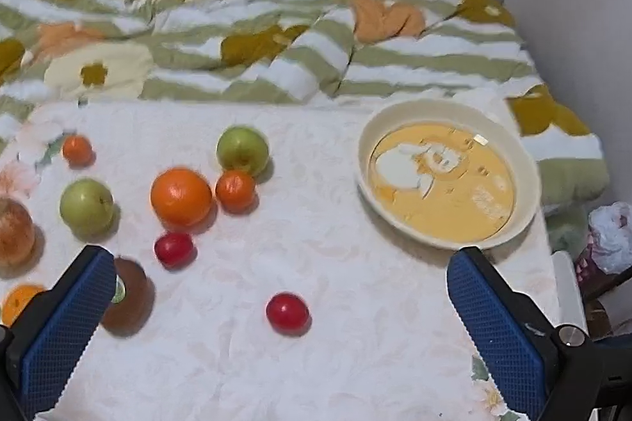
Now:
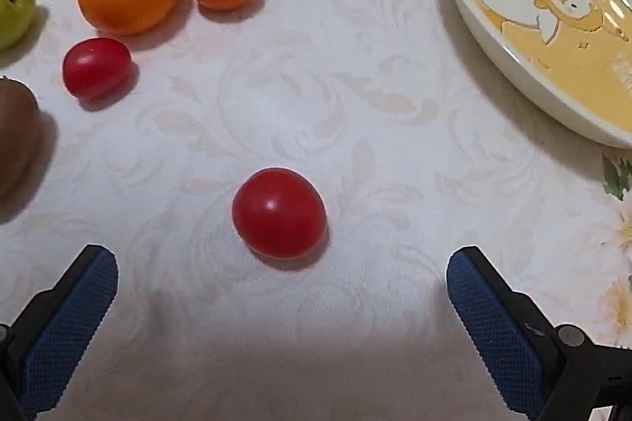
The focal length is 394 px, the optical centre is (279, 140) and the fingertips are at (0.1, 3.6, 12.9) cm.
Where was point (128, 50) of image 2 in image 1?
[191, 237]
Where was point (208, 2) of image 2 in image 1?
[230, 208]
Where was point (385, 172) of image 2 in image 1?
[334, 285]
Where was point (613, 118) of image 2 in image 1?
[468, 232]
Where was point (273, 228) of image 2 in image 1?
[285, 318]
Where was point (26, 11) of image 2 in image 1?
[110, 209]
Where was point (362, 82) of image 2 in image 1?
[318, 243]
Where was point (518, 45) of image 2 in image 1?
[404, 206]
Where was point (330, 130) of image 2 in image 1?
[305, 270]
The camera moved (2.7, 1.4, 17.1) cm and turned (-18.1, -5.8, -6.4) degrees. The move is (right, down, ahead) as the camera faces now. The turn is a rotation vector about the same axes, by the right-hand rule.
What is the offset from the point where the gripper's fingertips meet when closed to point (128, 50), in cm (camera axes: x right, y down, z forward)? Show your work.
Same point in image 1: (191, 237)
Lens distortion: large, but it mostly cancels out here
With the camera's turn undone = (191, 237) rotated by (18.1, 5.8, 6.4) degrees = (231, 102)
Shift in x = 231 - 128 = 103 px
Pixels from centre = 231 - 279 = -48 px
Depth = (focal length × move right - pixels from centre × move ahead) / shift = (394 × 2.7 - (-48) × 17.1) / 103 = (1063.8 - (-820.8)) / 103 = 1884.6 / 103 = 18.3 cm
Right of the camera ≈ -7.6 cm
Down from the camera ≈ -4.5 cm
Offset = (right, down, depth) - fingertips = (-7.6, -4.5, 18.3) - (0.1, 3.6, 12.9) = (-7.7, -8.1, 5.4) cm
Would closing now pinch that exact spot? no
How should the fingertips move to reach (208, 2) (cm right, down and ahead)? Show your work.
Same point in image 1: (230, 208)
Lens distortion: too large to triangulate
Estimated depth ≈ 18.8 cm
Right of the camera ≈ -3.6 cm
Down from the camera ≈ -7.0 cm
Offset = (right, down, depth) - fingertips = (-3.6, -7.0, 18.8) - (0.1, 3.6, 12.9) = (-3.7, -10.6, 5.9) cm
Would closing now pinch that exact spot? no
